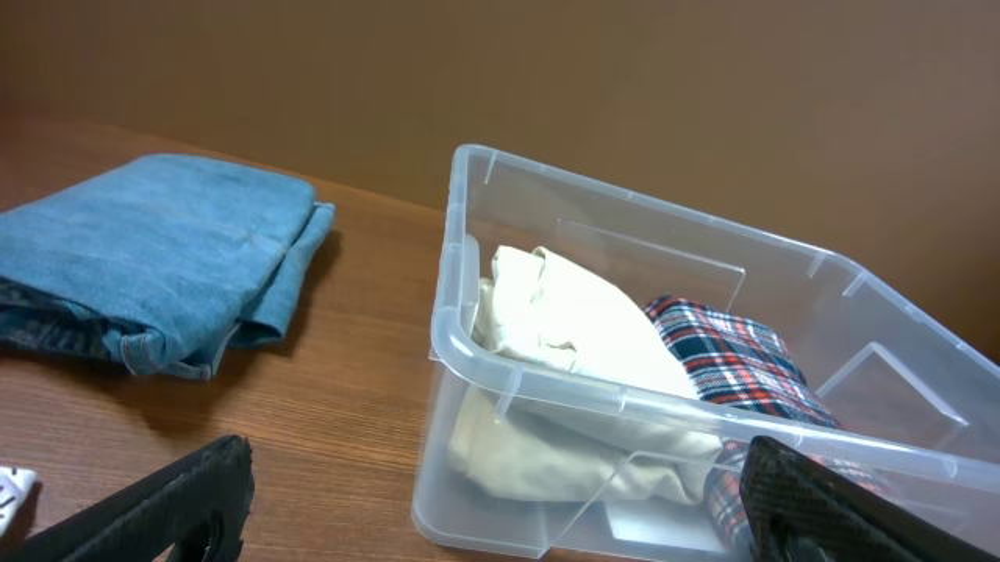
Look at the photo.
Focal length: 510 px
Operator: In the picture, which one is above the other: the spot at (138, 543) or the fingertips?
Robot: the fingertips
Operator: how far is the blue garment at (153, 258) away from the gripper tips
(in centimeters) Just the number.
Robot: 30.4
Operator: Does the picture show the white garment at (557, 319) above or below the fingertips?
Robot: above
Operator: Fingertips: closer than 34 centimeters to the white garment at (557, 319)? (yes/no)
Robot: yes
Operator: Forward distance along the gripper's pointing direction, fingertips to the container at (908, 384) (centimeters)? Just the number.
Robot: 23.1
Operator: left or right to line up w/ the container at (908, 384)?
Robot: right
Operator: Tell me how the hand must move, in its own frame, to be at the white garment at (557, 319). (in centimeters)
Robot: right 3.7, then down 9.9, then forward 22.3
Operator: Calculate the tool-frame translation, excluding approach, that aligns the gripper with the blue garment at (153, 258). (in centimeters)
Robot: left 21.3, then down 5.0
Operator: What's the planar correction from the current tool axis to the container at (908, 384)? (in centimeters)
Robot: right 30.2, then down 16.0
